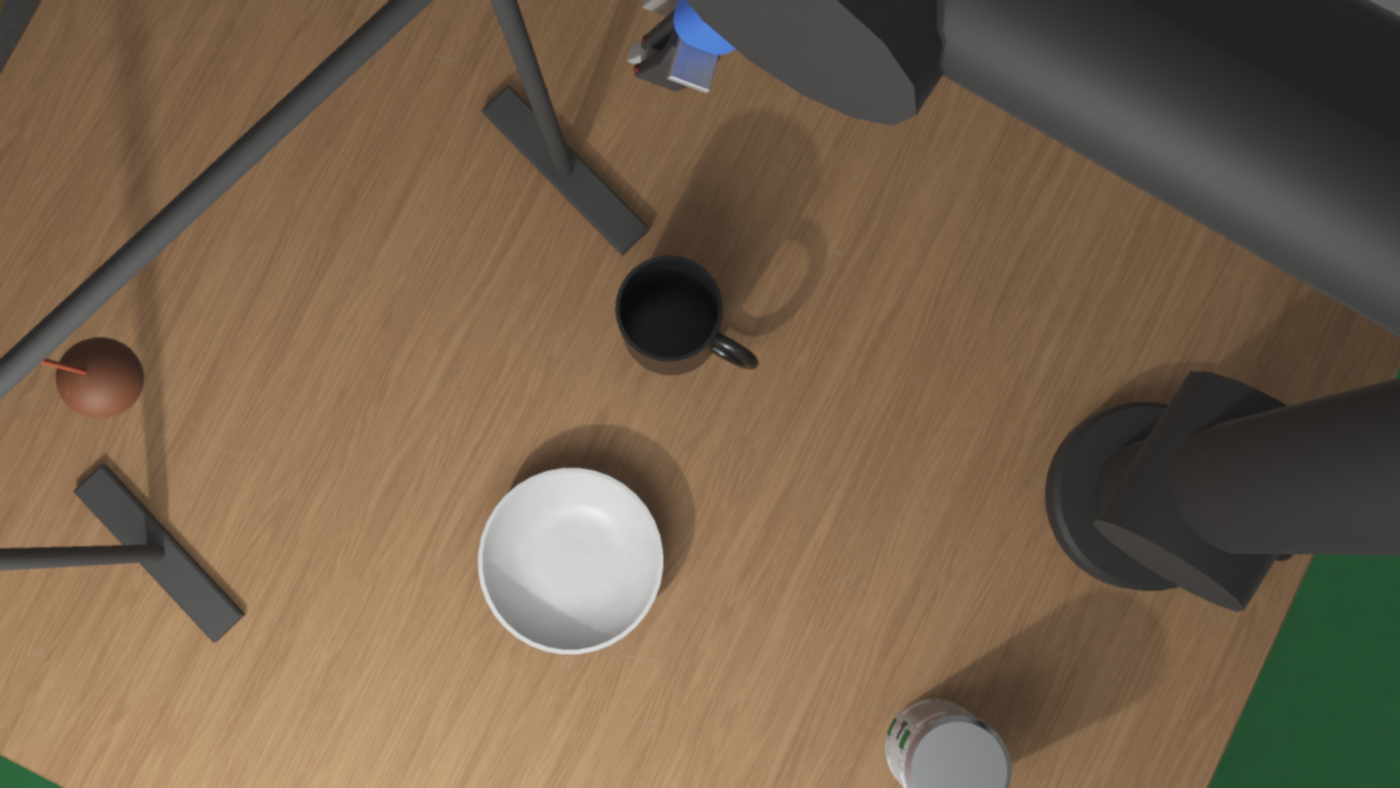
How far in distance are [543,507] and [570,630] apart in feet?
0.314

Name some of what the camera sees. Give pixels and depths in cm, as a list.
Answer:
- ball (101, 379): 73.0 cm
- can (945, 748): 98.4 cm

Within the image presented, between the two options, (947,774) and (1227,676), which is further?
(1227,676)

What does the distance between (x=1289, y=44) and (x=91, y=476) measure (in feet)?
3.096

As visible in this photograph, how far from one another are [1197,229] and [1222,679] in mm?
350

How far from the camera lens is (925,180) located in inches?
44.65

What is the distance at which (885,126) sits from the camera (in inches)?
44.81

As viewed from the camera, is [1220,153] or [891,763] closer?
[1220,153]

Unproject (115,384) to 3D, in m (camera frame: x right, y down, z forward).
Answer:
(-0.299, -0.005, 0.734)

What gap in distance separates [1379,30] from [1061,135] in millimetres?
98

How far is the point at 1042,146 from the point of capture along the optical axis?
3.730 feet

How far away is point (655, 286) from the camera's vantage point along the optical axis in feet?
3.679

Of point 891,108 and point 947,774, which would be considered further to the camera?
point 947,774

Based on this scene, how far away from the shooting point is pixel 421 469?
43.75 inches

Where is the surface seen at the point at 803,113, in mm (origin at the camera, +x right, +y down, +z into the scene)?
(82, -223, 1139)

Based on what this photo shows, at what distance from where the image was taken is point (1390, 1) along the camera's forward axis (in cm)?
118.1

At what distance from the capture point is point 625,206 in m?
1.119

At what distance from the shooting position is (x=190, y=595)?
3.575 feet
